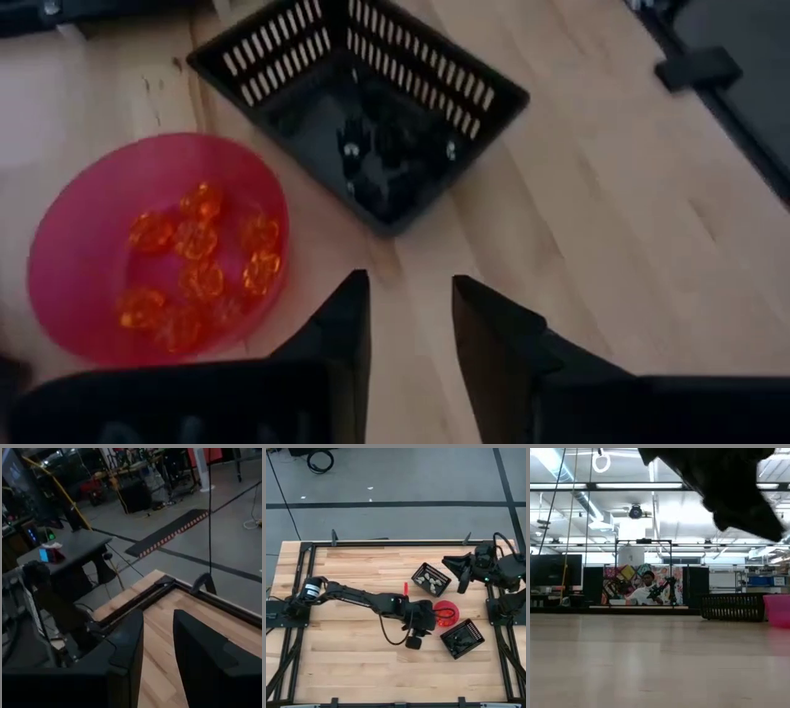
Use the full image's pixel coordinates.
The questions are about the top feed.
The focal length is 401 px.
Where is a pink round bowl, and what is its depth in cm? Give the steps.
Pixel: (74, 248)
Endpoints: (31, 249), (287, 249)
Size in the image = 287 - 31 = 256 px
Actual size ≈ 11.8 cm
Distance from the camera = focal length · actual size / size in the image = 401 · 11.8 / 256 = 18.5 cm
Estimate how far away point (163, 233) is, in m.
0.220
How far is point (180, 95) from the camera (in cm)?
27.2
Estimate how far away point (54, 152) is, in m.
0.251
